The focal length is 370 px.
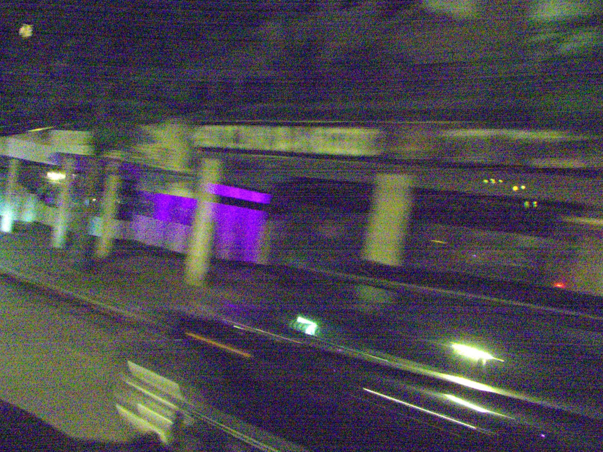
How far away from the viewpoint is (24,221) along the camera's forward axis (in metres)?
18.0

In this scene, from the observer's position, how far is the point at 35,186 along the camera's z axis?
60.3 ft

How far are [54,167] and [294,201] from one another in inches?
456

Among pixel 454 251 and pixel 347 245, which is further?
pixel 347 245

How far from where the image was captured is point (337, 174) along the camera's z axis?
333 inches

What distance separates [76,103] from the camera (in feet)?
25.4

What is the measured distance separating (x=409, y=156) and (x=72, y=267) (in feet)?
24.6

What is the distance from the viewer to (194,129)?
7846 millimetres

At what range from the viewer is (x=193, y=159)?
31.0 ft

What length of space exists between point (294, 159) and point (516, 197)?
4039 mm

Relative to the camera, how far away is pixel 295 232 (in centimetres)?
903

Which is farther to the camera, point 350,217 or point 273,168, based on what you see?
point 273,168

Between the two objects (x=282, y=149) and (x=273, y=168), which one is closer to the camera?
(x=282, y=149)

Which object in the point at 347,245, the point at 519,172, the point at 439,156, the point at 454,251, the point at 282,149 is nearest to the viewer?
the point at 519,172

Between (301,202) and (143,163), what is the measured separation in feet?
14.6

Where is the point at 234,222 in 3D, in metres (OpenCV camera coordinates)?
(-2.06, -0.10, 11.38)

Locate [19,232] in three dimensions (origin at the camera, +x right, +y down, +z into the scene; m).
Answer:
(-10.26, 0.23, 13.22)

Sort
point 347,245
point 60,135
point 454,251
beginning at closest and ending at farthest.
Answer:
point 454,251 → point 347,245 → point 60,135

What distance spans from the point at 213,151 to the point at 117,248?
6.87 meters

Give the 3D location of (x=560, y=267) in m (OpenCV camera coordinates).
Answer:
(4.39, 0.68, 6.41)

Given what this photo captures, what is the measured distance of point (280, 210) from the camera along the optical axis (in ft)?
37.0

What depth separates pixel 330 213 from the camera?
8.62 metres

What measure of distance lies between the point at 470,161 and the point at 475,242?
2.48 m
